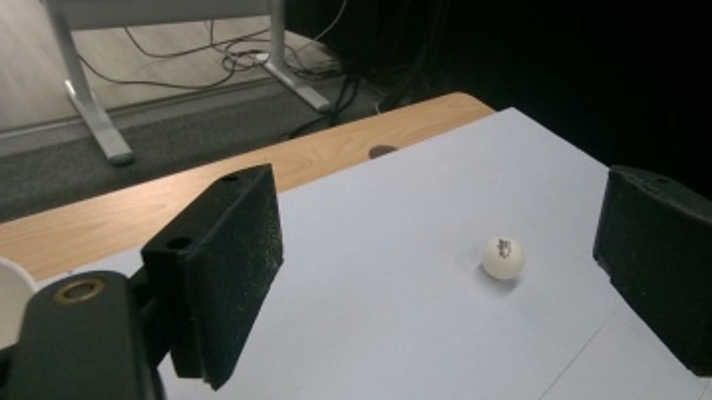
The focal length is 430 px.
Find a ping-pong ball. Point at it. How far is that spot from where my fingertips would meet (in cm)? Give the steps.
Where the fingertips would meet: at (430, 210), depth ≈ 10.8 cm
Ping-pong ball: at (504, 255), depth ≈ 38.5 cm
Forward = object depth - fingertip depth = 38.5 - 10.8 = 27.7 cm
Right of the fingertips ≈ 7.8 cm
Down from the fingertips ≈ 2.9 cm
Distance = √(forward² + right² + down²) = √(27.7² + 7.8² + 2.9²) = 28.9 cm
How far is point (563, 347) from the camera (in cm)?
36.9
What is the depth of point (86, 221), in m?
0.388
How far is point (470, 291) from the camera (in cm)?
39.1
